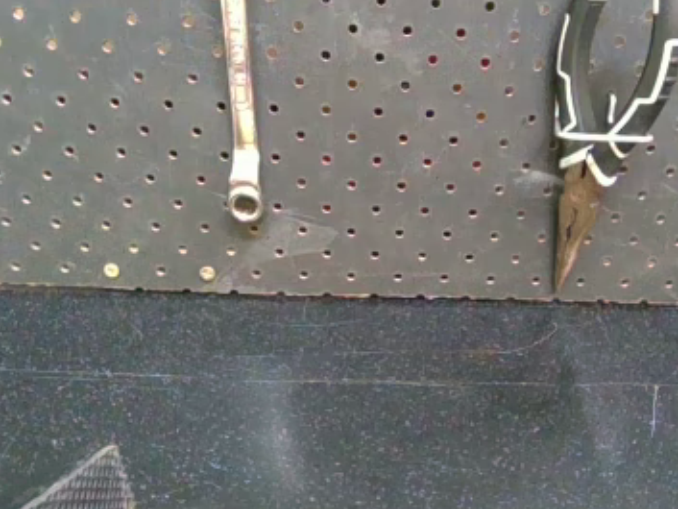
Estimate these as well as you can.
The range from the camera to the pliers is 283 millimetres.
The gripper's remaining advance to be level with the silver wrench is 221 millimetres.
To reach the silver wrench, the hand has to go left.
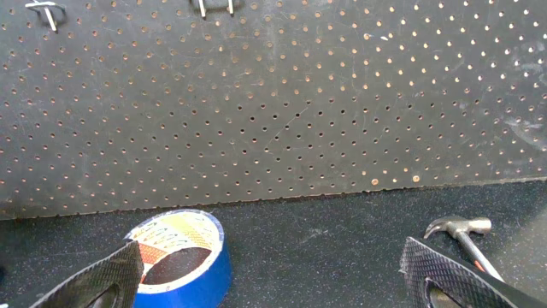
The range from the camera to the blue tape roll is 211 millimetres.
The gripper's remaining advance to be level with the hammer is 140 millimetres.
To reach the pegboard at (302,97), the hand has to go right.
